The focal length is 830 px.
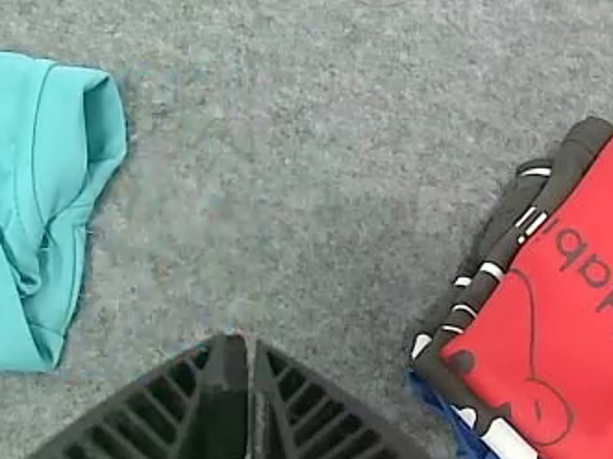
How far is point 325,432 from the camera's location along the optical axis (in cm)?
11.0

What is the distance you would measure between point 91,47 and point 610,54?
27.9 centimetres

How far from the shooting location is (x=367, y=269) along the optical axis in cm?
36.7

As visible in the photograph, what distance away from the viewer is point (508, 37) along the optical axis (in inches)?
17.38

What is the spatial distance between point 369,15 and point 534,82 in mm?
94

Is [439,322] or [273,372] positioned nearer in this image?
[273,372]

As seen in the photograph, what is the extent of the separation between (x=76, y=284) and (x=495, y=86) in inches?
9.18

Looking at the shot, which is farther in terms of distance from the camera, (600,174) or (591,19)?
(591,19)

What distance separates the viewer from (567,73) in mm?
446

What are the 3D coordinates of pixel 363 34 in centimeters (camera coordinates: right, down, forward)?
(2.8, -9.7, 41.3)

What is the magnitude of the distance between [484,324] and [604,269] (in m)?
0.07

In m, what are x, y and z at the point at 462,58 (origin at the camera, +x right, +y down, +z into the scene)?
(0.080, -0.088, 0.427)

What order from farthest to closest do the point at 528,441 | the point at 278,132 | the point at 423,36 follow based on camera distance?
the point at 423,36, the point at 278,132, the point at 528,441

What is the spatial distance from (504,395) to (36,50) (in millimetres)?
237

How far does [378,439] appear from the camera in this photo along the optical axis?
0.11 metres

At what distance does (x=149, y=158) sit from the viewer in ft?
1.16

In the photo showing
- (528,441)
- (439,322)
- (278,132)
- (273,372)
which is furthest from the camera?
(278,132)

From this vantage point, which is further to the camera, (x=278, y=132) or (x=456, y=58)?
(x=456, y=58)

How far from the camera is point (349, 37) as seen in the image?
40.9 centimetres

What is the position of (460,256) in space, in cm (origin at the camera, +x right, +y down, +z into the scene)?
(7.1, 1.2, 38.4)

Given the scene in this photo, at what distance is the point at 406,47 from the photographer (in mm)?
418

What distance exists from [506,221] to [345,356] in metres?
0.09

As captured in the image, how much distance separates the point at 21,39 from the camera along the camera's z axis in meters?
0.35
